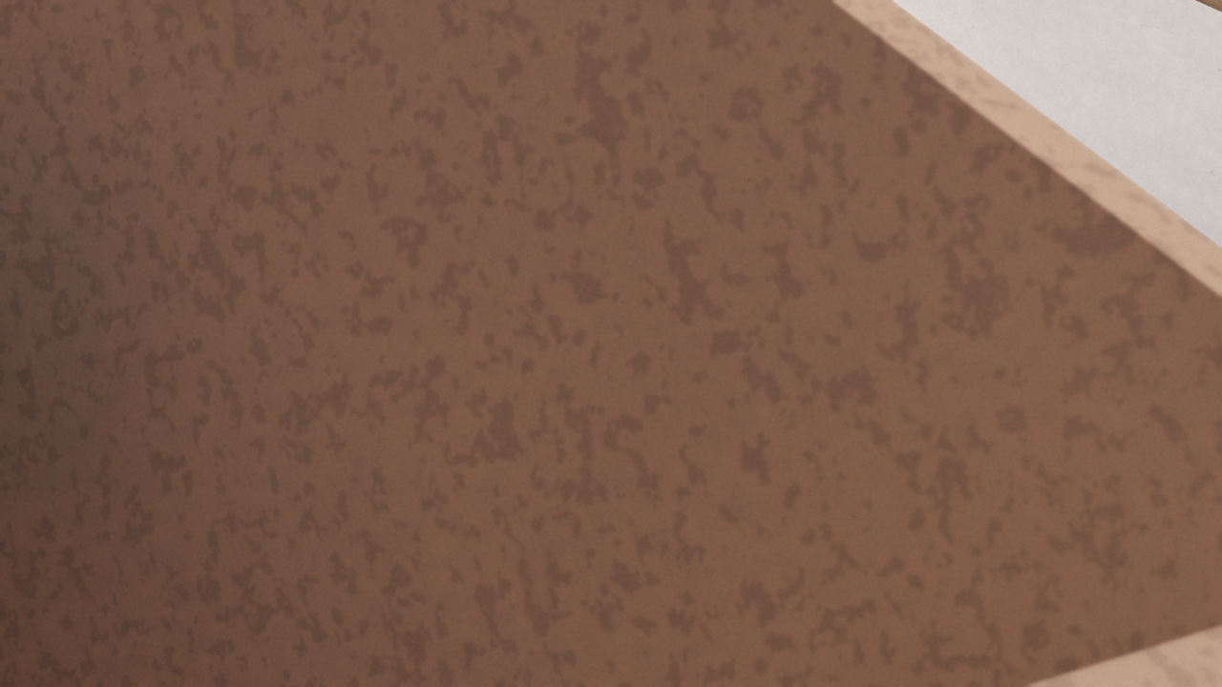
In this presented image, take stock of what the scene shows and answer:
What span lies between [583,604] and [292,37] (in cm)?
7.6

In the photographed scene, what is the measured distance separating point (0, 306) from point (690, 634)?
122mm

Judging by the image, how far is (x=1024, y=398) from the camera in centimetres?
38.5

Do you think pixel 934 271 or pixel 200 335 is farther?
pixel 200 335

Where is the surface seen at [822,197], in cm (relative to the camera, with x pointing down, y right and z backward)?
(-1.5, 2.2, -40.0)

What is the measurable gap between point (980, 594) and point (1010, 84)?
460 mm

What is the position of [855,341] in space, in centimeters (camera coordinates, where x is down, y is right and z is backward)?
(0.0, 2.5, -39.9)

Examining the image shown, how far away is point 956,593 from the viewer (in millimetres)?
394

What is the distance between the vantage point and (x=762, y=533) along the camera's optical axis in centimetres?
41.2

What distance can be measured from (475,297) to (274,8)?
0.149ft

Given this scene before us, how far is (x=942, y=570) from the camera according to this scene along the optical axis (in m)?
0.395

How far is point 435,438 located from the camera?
44.5cm

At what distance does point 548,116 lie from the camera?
0.426 metres

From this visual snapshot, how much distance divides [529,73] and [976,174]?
0.063 m

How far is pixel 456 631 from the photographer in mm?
447

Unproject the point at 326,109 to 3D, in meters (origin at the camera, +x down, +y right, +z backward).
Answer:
(-0.027, -0.033, -0.451)

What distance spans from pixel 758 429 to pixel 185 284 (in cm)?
9.3

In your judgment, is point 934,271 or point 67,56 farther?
point 67,56

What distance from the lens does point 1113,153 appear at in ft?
2.722

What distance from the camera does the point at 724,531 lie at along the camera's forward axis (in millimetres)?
416
